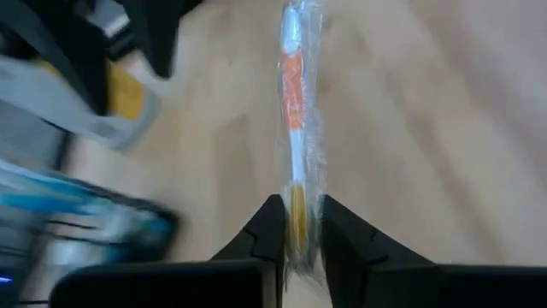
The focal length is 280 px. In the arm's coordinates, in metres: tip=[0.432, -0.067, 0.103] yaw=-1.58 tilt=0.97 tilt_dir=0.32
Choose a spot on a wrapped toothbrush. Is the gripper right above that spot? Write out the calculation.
Wrapped toothbrush: at (297, 205)
Spot straight below the gripper: (356, 257)
Offset right in the picture ≈ 0.003 m
Offset up in the picture ≈ -0.005 m (as if seen from straight overhead; perspective puts the point's pixel above the landing spot)
Picture right, in the arm's axes = (cos(yaw), sin(yaw)) = (cos(-1.58), sin(-1.58)) = (-0.009, -1.000)
Picture up, in the arm's axes = (-sin(yaw), cos(yaw)) = (1.000, -0.009)
Move = offset right × picture right + offset up × picture up = 0.003 × (-0.009, -1.000) + (-0.005) × (1.000, -0.009) = (-0.005, -0.003) m
New position = tip + move = (0.432, -0.067) + (-0.005, -0.003) = (0.427, -0.070) m
Distance to move = √((-0.005)² + (-0.003)²) = 0.006 m
Lined up (within 0.02 m)? 0.006 < 0.02, so yes
